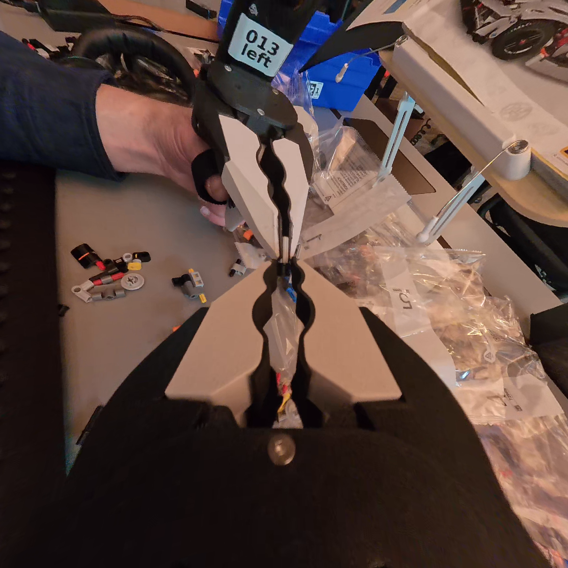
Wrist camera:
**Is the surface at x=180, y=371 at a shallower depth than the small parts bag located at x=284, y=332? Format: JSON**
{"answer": true}

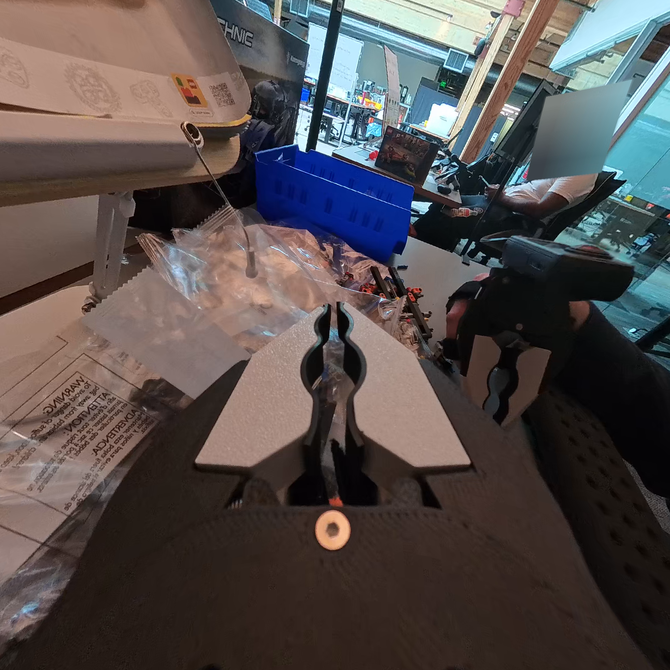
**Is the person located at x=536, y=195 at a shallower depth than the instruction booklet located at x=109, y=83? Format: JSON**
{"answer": false}

